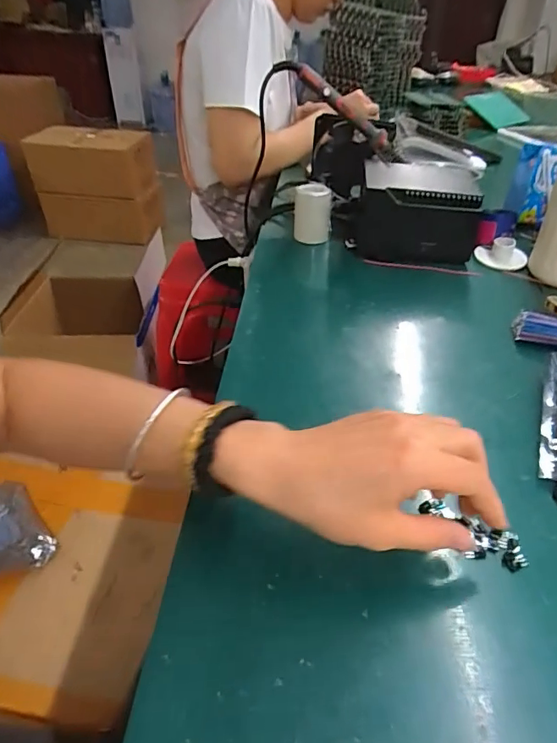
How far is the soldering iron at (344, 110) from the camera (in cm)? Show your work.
Edges: (298, 65), (400, 161)
Actual size parallel to the image plane ≈ 18.6 cm
Apparent size = √((400 - 298)² + (161 - 65)²) = 140 px
Focal length ≈ 480 px
Depth = focal length · actual size / apparent size = 480 · 18.6 / 140 = 63.8 cm
